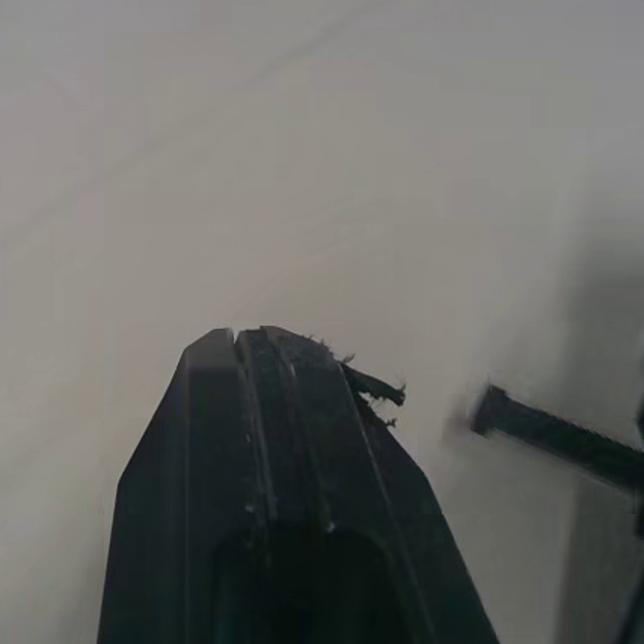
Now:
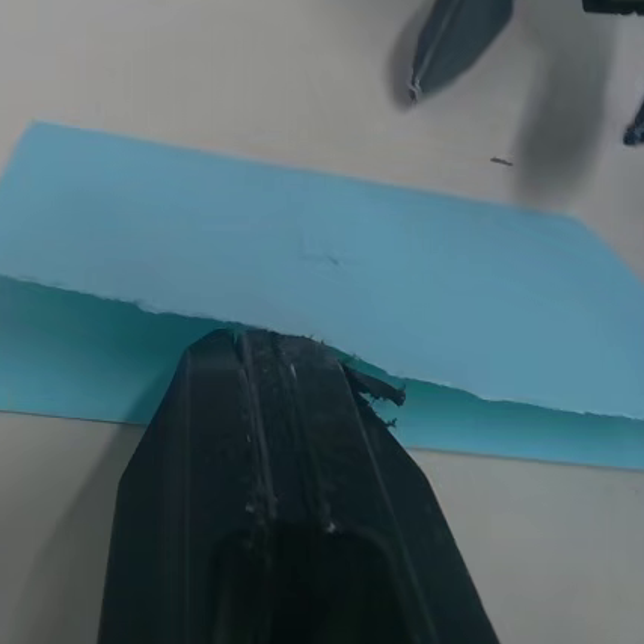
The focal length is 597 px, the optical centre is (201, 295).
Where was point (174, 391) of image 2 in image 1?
on the gripper
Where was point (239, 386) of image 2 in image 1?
on the gripper
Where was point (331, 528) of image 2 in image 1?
on the gripper
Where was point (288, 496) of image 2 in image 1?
on the gripper
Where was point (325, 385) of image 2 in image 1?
on the gripper
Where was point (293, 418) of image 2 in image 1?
on the gripper
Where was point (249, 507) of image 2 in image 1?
on the gripper
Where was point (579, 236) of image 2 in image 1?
out of view
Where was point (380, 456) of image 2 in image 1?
on the gripper
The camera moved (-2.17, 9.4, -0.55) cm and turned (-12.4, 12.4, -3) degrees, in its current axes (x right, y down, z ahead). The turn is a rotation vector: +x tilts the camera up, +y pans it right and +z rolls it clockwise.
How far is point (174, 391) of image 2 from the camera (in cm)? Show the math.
Same point in image 1: it moves with the camera, so can't triangulate
Estimated depth ≈ 7.0 cm
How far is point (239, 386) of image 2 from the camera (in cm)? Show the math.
Same point in image 1: it moves with the camera, so can't triangulate
Estimated depth ≈ 6.8 cm
